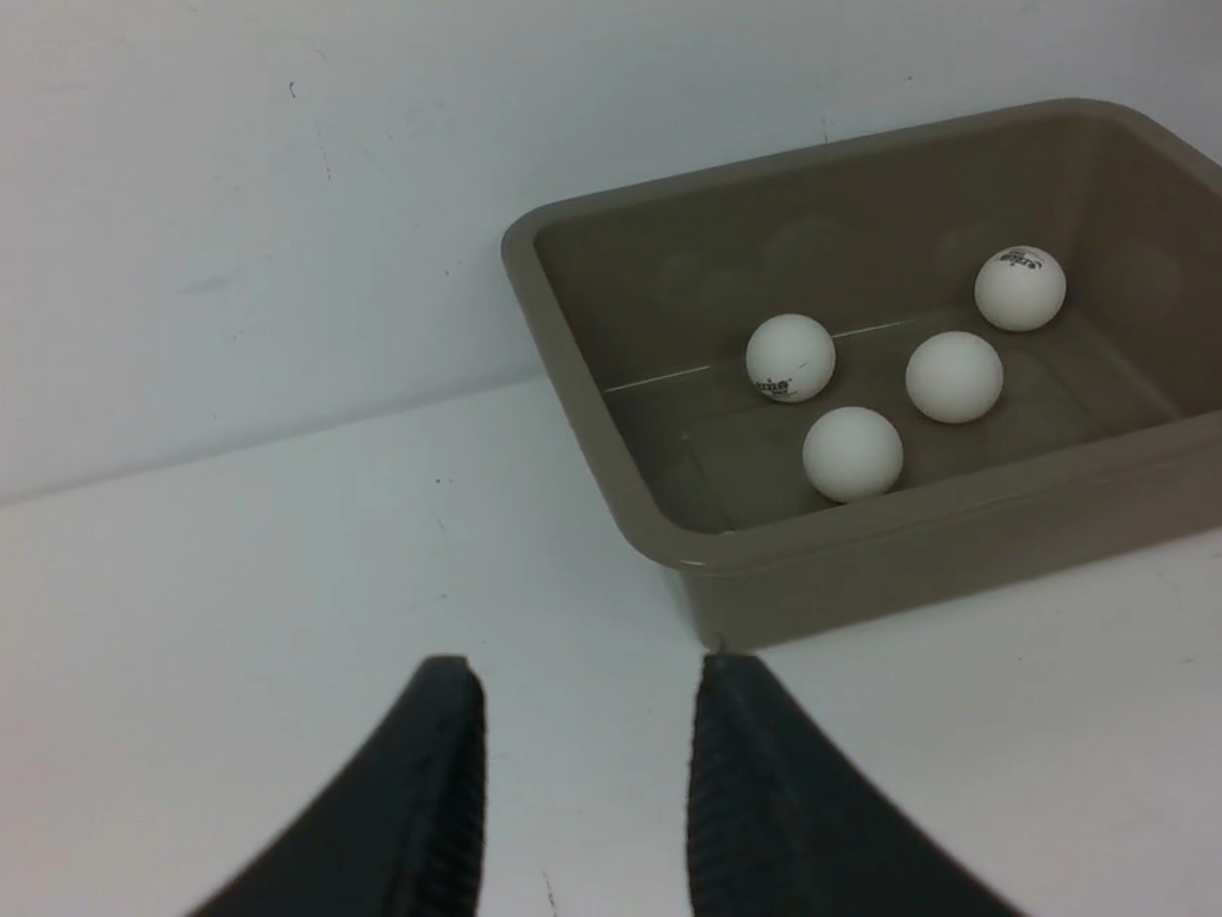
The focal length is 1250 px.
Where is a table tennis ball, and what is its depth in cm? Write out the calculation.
Location: (1021, 283)
Opposite edges: (989, 320), (1052, 258)
Size in the image = √((1052 − 989)² + (320 − 258)²) = 88 px
Actual size ≈ 3.9 cm
Depth = focal length × actual size ÷ size in the image = 1250 × 3.9 ÷ 88 = 55.4 cm
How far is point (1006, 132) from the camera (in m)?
0.57
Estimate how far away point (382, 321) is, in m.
0.56
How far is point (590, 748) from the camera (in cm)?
44.3
